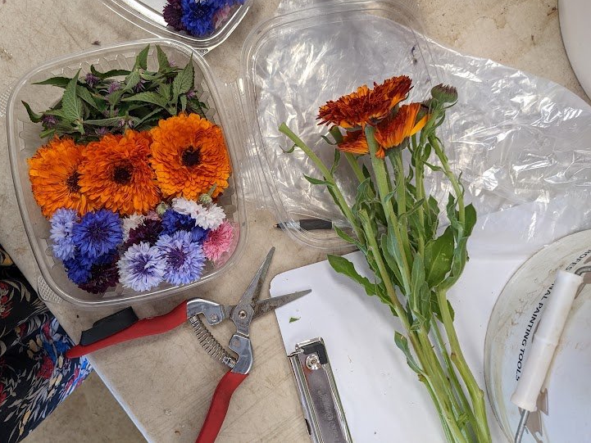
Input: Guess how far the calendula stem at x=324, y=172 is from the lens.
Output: 423 mm.
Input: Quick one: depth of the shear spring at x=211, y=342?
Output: 462 mm.
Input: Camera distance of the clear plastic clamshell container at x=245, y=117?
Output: 485 mm.
